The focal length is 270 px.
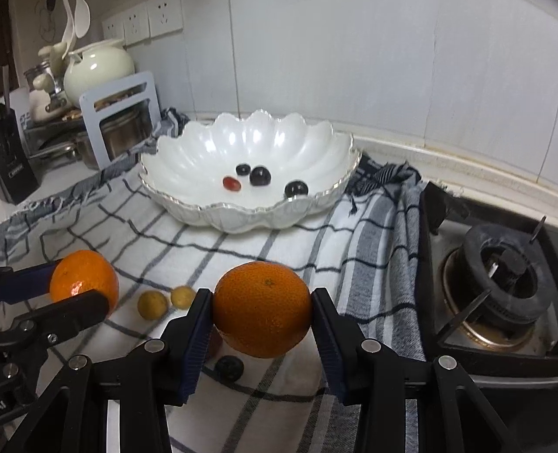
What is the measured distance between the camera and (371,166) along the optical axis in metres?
0.381

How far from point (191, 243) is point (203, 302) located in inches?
7.67

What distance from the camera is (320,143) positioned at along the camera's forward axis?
1.294ft

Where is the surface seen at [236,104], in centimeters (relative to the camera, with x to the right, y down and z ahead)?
(-7.7, -23.0, 46.5)

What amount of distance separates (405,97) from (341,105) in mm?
107

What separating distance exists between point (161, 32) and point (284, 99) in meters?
0.298

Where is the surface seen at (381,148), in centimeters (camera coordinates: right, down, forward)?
(16.9, -12.7, 40.8)

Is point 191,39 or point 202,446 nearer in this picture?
point 202,446

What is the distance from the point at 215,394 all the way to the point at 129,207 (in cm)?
29.1

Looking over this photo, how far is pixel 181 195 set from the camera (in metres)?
0.335

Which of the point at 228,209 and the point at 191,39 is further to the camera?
the point at 191,39

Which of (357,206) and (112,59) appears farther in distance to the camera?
(112,59)

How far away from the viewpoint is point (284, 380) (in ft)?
0.561

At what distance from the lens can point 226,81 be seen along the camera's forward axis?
17.36 inches

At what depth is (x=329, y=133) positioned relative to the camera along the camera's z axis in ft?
1.258

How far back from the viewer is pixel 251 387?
0.167m

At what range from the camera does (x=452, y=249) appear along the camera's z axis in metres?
0.259
